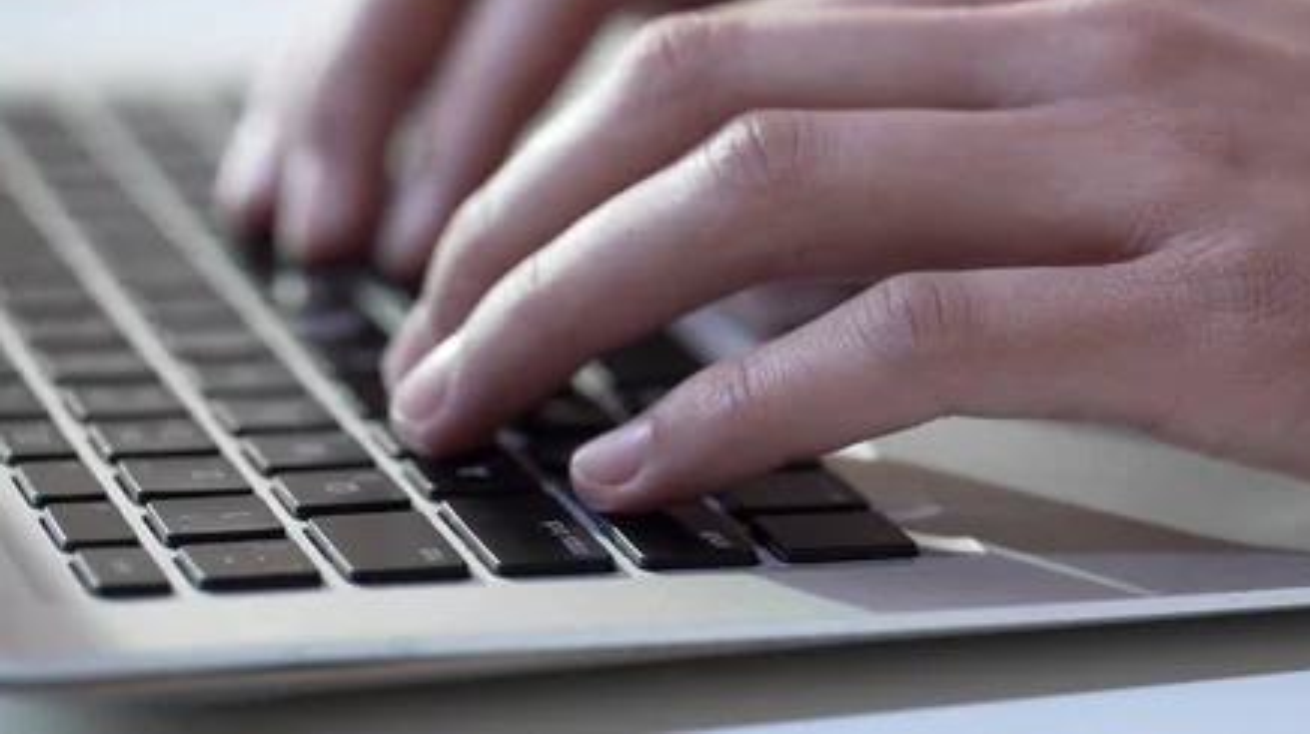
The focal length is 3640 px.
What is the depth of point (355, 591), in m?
0.329
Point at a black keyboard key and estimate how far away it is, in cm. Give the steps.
Location: (526, 537)
Endpoints: (445, 513), (616, 567)
Apparent span = sqrt((616 - 445)^2 + (567 - 513)^2) = 179 px
Physical span: about 1.7 cm
Distance from the camera = focal length * physical span / apparent span = 3640 * 1.7 / 179 = 34.6 cm
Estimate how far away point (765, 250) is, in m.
0.372
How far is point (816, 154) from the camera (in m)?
0.370
